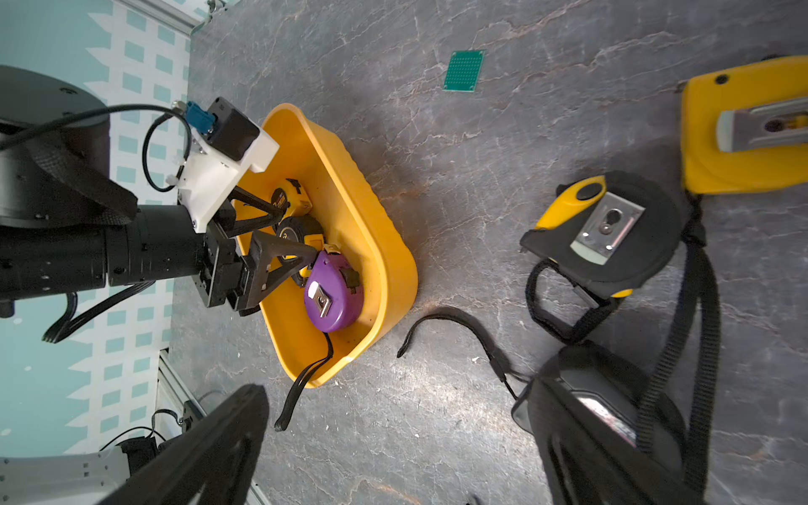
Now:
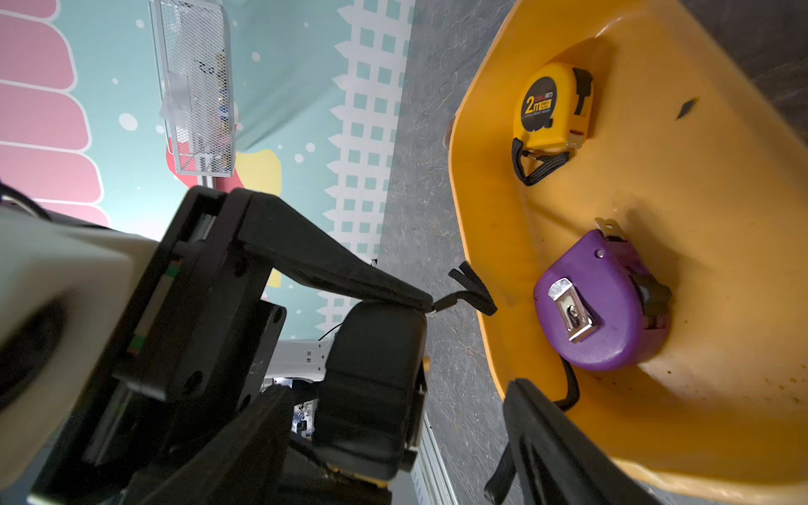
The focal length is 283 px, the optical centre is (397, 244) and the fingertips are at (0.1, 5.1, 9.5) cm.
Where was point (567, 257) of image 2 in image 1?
[313, 269]
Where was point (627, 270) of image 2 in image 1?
[338, 267]
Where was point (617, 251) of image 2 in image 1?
[334, 259]
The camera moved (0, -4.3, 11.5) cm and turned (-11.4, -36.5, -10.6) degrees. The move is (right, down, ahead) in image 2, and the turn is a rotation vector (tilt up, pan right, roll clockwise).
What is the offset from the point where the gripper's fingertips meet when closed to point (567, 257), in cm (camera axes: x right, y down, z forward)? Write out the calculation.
In image 1: (313, 269)
Lens distortion: small
Corrected for the turn = (313, 269) rotated by (11.4, 36.5, 10.6) degrees = (502, 212)
Disparity in x = 502 - 567 = -65 px
Pixels from centre = 502 - 397 = 105 px
Depth = (focal length · move right - pixels from centre · move ahead) / disparity = (283 · 0 - 105 · 11.5) / (-65) = (0 - 1207.5) / (-65) = -1207.5 / (-65) = 18.6 cm
Right of the camera = (x - centre x) · depth / focal length = (567 - 397) · 18.6 / 283 = 11.2 cm
Down from the camera = (y - centre y) · depth / focal length = (257 - 244) · 18.6 / 283 = 0.9 cm
From the fingertips = (right, down, depth) - fingertips = (11.2, 0.9, 18.6) - (0.1, 5.1, 9.5) = (11.1, -4.2, 9.1) cm
Between the fingers? no
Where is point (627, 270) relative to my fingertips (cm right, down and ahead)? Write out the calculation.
In image 1: (338, 267)
Lens distortion: small
Corrected for the turn = (338, 267) rotated by (11.4, 36.5, 10.6) degrees = (529, 214)
Disparity in x = 529 - 627 = -98 px
Pixels from centre = 529 - 397 = 132 px
Depth = (focal length · move right - pixels from centre · move ahead) / disparity = (283 · 0 - 132 · 11.5) / (-98) = (0 - 1518) / (-98) = -1518 / (-98) = 15.5 cm
Right of the camera = (x - centre x) · depth / focal length = (627 - 397) · 15.5 / 283 = 12.6 cm
Down from the camera = (y - centre y) · depth / focal length = (270 - 244) · 15.5 / 283 = 1.4 cm
From the fingertips = (right, down, depth) - fingertips = (12.6, 1.4, 15.5) - (0.1, 5.1, 9.5) = (12.5, -3.7, 6.0) cm
Between the fingers? no
